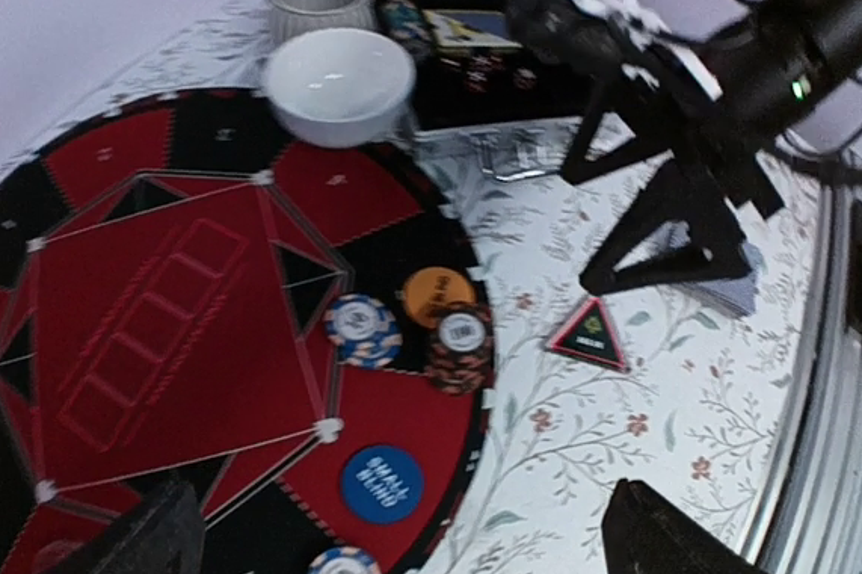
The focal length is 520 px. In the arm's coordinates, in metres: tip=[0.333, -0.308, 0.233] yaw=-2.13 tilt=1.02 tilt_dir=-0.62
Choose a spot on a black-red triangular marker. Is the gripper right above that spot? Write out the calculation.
Black-red triangular marker: at (584, 337)
Going straight down, the gripper lands at: (370, 537)
Error right in the image ≈ 0.149 m
Error up in the image ≈ 0.132 m
Image right, in the arm's axes = (cos(yaw), sin(yaw)) = (cos(-2.13), sin(-2.13)) = (-0.531, -0.848)
Image up, in the arm's axes = (-sin(yaw), cos(yaw)) = (0.848, -0.531)
Move = error right × image right + error up × image up = 0.149 × (-0.531, -0.848) + 0.132 × (0.848, -0.531) = (0.033, -0.196) m
Target = tip + move = (0.333, -0.308) + (0.033, -0.196) = (0.366, -0.504) m
Distance to move = √(0.033² + (-0.196)²) = 0.199 m
Lined up (within 0.02 m)? 0.199 ≥ 0.02, so no
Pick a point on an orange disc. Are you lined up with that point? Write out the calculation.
Orange disc: at (434, 287)
Going straight down, the gripper lands at: (370, 537)
Error right in the image ≈ 0.041 m
Error up in the image ≈ 0.168 m
Image right, in the arm's axes = (cos(yaw), sin(yaw)) = (cos(-2.13), sin(-2.13)) = (-0.531, -0.848)
Image up, in the arm's axes = (-sin(yaw), cos(yaw)) = (0.848, -0.531)
Move = error right × image right + error up × image up = 0.041 × (-0.531, -0.848) + 0.168 × (0.848, -0.531) = (0.121, -0.124) m
Target = tip + move = (0.333, -0.308) + (0.121, -0.124) = (0.454, -0.432) m
Distance to move = √(0.121² + (-0.124)²) = 0.173 m
Lined up (within 0.02 m)? 0.173 ≥ 0.02, so no
